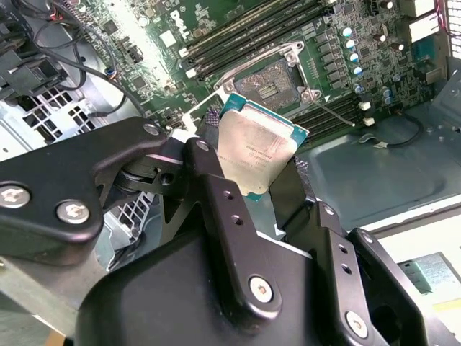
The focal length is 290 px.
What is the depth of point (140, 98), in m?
0.32
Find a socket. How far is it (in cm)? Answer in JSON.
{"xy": [270, 85], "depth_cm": 31.0}
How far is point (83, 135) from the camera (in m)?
0.09
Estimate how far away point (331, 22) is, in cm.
27.6
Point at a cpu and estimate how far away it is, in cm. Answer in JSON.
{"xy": [253, 151], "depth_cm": 14.3}
